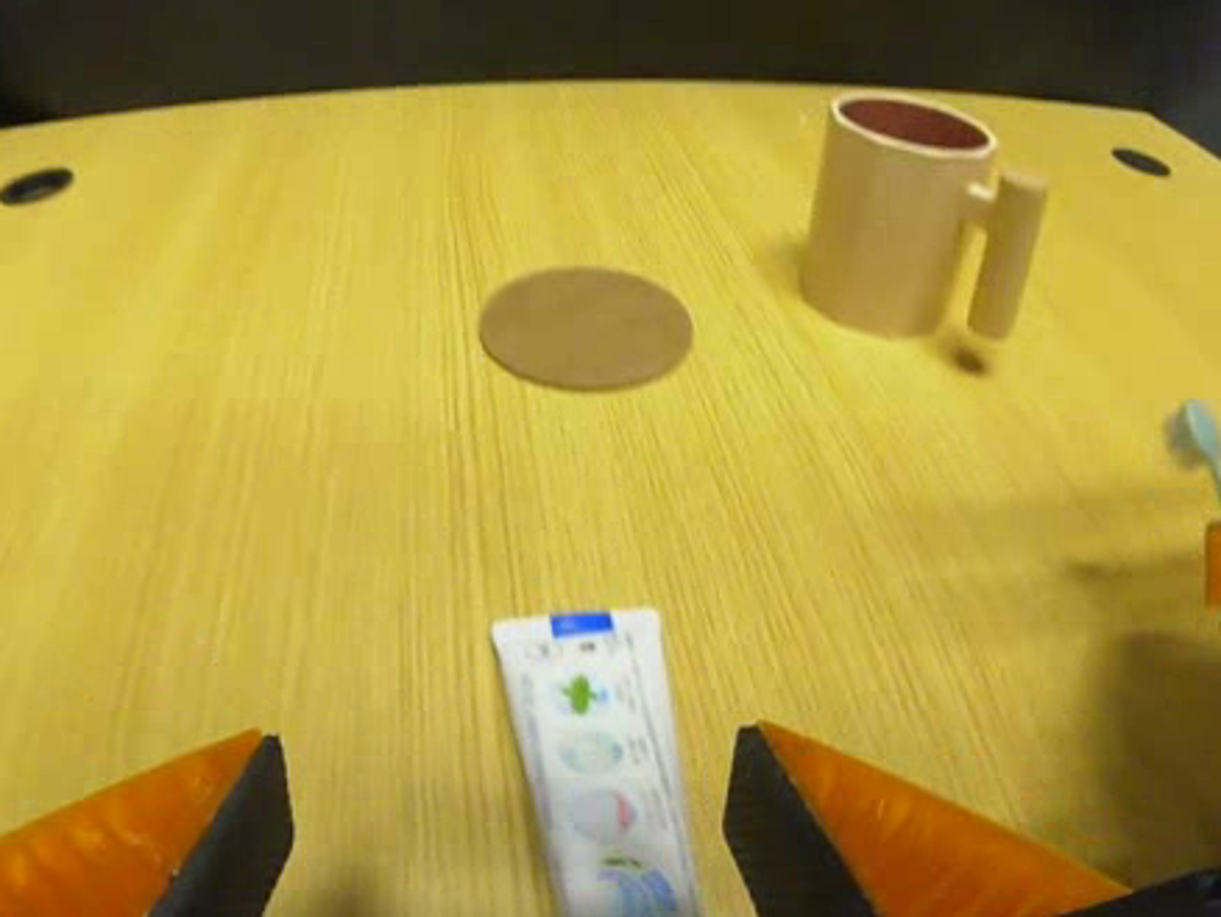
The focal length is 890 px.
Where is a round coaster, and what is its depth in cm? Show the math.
Pixel: (586, 324)
Opposite edges: (480, 328), (689, 328)
Apparent span = 689 − 480 = 209 px
True span ≈ 8.8 cm
Distance from the camera = focal length × true span ÷ apparent span = 890 × 8.8 ÷ 209 = 37.5 cm
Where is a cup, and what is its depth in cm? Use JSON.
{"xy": [907, 190], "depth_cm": 31.8}
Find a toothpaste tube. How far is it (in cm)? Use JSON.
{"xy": [586, 659], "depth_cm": 23.2}
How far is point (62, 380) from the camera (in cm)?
34.4
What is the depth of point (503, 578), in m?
0.266
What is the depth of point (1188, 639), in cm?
22.9
